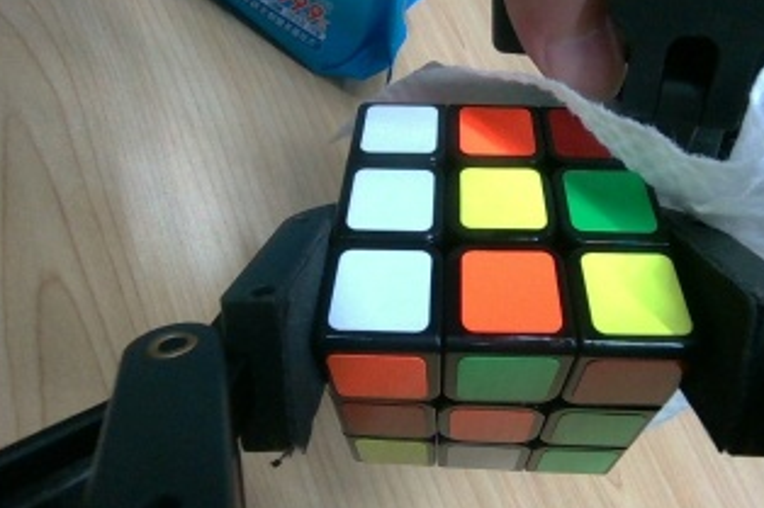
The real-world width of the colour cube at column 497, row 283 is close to 0.056 meters.
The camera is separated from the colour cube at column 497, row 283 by 0.085 meters.
